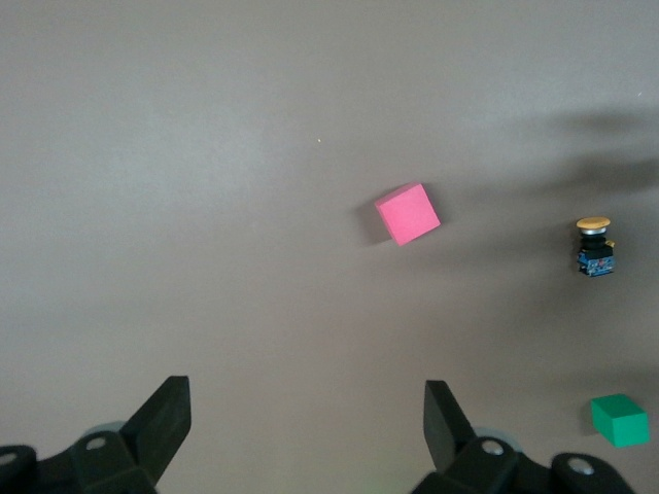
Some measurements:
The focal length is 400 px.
Query: Is the spot at 513,360 less than 30 centimeters from the camera? Return a boolean.
Result: False
Query: what depth is the spot at 613,240 at
Answer in cm.
Result: 57.1 centimeters.
Query: Quick one: depth of the spot at 446,391? Answer in cm.
Result: 13.9 centimeters.
Query: From the camera, how far is the spot at 487,309? Answer in cm.
Result: 59.2 centimeters.
Query: How far is the spot at 497,36 from where the picture was taken? Answer in cm.
Result: 51.8 centimeters.
Query: Can you tell me whether the spot at 439,479 or the spot at 428,147 is closer to the camera?
Result: The spot at 439,479.
